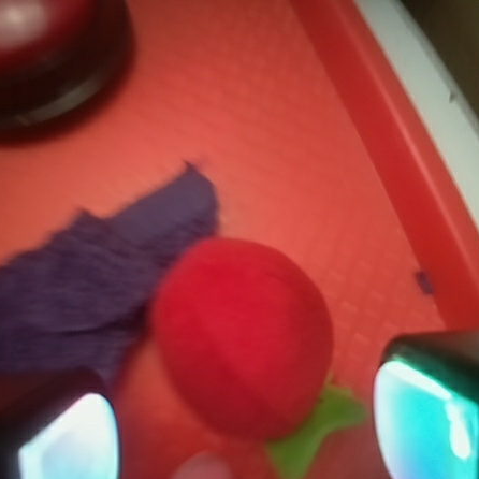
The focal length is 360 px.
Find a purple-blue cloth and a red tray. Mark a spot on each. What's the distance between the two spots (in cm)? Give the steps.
Purple-blue cloth: pixel (64, 305), depth ≈ 9.4 cm
Red tray: pixel (279, 96), depth ≈ 14.2 cm
Gap in the image plane ≈ 10.0 cm
Depth gap = 14.2 - 9.4 = 4.8 cm
Distance = sqrt(gap in the image plane^2 + depth gap^2) = sqrt(10.0^2 + 4.8^2) = 11.1 cm
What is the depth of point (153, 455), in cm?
10.5
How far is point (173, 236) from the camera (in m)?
0.107
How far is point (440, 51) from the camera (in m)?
0.160
